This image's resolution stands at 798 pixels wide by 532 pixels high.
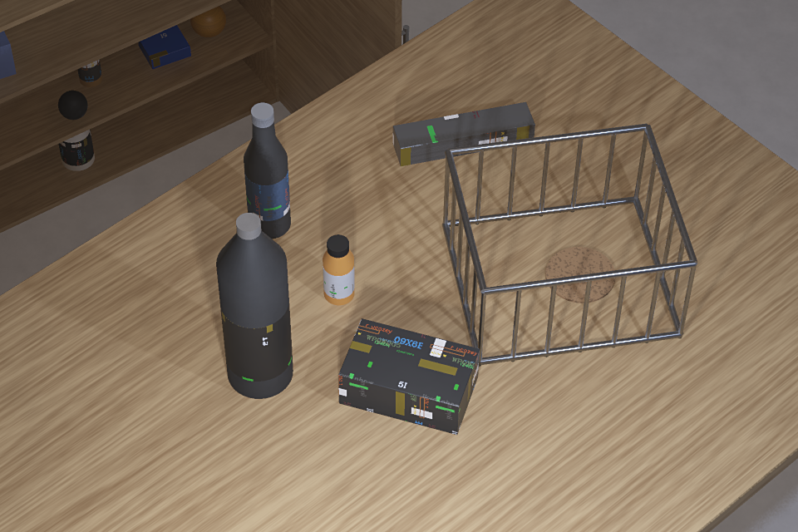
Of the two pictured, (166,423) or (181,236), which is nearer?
(166,423)

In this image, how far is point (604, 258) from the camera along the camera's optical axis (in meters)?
2.747

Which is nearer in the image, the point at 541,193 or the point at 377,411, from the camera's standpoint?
the point at 377,411

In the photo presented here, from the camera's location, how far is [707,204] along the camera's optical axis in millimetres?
2818

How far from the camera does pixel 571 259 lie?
9.009 feet

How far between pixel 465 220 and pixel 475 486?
0.348 m

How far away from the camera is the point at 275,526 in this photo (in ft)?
8.126

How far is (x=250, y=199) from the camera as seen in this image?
2.718m

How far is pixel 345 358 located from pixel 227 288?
0.213 meters

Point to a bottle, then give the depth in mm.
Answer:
(255, 311), 2451 mm

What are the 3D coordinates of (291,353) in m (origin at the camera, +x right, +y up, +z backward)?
(-0.141, -0.115, -2.582)

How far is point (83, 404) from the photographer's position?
8.501ft

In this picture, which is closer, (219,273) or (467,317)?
(219,273)

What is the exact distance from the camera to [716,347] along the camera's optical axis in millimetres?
2658

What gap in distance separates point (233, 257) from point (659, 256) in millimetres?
666

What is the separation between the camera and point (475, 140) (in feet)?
9.364

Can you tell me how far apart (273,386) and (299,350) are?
83mm

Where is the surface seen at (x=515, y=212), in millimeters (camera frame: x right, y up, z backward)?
(166, 76, -2790)
